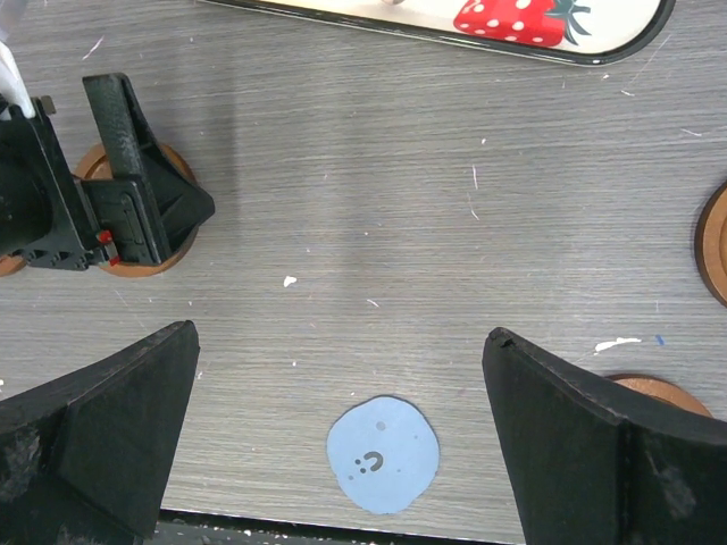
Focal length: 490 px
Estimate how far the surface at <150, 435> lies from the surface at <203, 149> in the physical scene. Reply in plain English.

Looks like 0.298 meters.

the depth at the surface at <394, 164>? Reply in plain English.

It's roughly 0.352 meters from the lens.

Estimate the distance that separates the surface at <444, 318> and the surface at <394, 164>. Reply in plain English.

I get 0.116 meters.

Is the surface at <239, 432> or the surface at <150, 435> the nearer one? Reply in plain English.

Should be the surface at <150, 435>.

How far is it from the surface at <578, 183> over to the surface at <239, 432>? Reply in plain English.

I get 0.310 meters.

